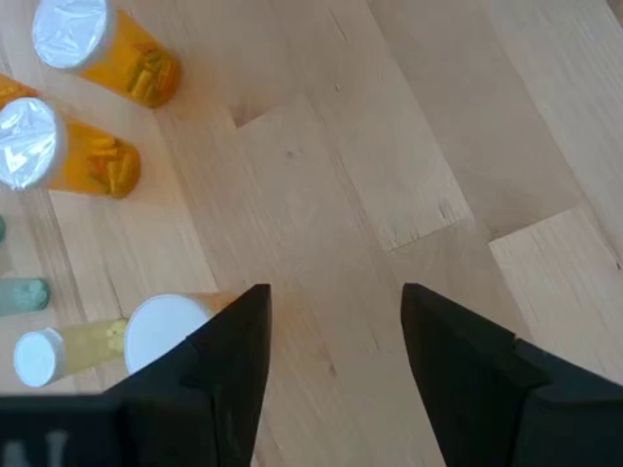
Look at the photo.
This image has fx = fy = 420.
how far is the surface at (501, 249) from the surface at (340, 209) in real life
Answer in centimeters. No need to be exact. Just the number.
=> 8
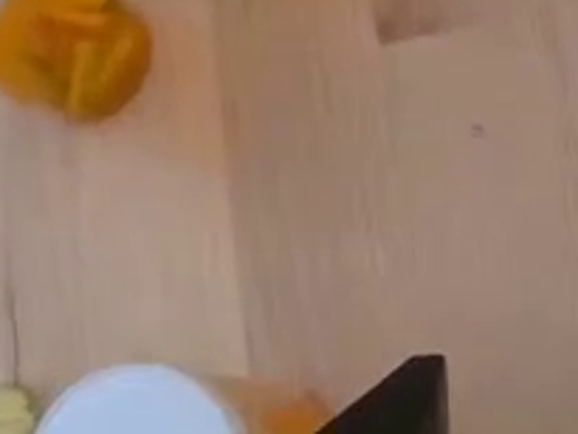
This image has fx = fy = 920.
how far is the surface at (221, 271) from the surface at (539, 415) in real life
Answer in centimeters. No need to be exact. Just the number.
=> 9
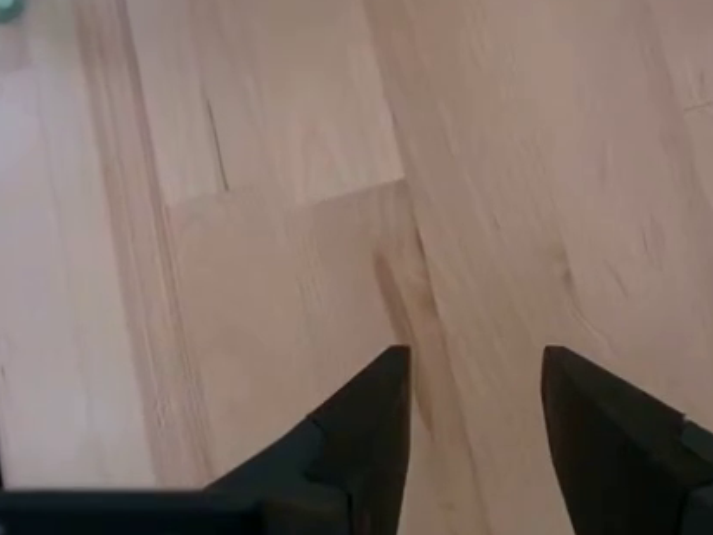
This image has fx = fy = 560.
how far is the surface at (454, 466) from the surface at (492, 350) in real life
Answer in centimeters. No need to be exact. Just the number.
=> 4
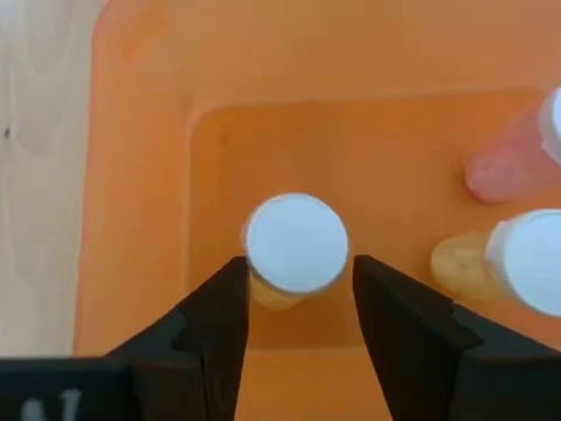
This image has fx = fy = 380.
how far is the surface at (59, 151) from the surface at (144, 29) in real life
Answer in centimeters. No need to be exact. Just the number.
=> 7
